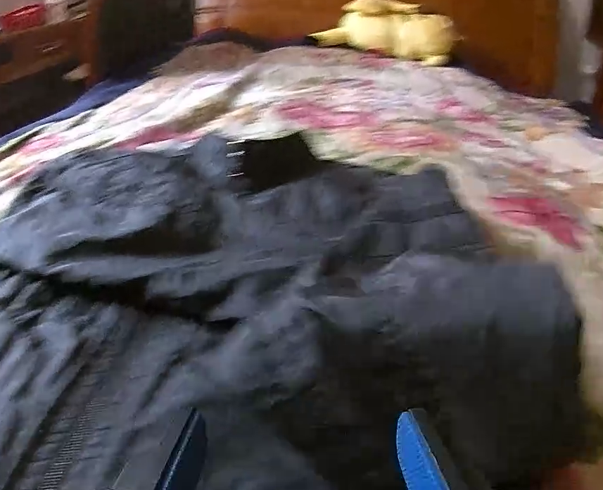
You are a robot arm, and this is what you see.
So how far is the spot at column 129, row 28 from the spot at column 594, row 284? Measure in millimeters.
About 1318 millimeters
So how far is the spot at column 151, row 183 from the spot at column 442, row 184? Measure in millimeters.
About 321 millimeters
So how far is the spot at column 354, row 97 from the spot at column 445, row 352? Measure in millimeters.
About 956 millimeters
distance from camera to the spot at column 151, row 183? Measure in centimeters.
About 47.4 centimeters
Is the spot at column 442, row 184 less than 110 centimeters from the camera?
Yes
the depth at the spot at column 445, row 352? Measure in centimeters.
About 21.6 centimeters
